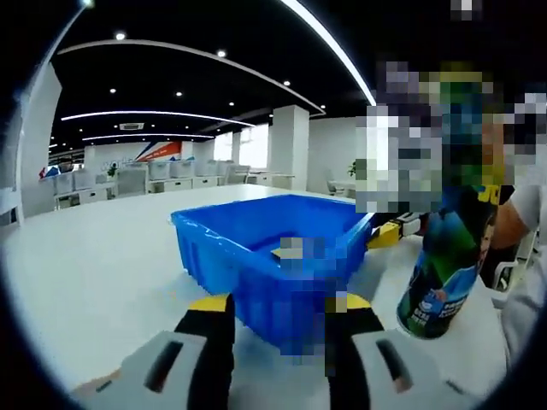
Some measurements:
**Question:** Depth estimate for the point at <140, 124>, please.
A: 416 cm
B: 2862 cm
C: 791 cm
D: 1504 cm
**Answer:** A

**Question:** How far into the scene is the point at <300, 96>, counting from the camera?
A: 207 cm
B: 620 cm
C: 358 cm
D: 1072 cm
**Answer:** C

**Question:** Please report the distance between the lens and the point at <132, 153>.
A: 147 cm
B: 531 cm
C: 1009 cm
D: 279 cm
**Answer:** B

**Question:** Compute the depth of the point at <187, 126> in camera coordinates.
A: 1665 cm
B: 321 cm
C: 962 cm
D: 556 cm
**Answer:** D

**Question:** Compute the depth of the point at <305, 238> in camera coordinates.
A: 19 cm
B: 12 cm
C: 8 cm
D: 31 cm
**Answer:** D

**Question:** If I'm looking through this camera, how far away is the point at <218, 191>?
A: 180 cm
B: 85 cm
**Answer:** B

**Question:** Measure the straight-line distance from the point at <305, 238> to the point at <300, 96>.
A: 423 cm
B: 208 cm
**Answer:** A

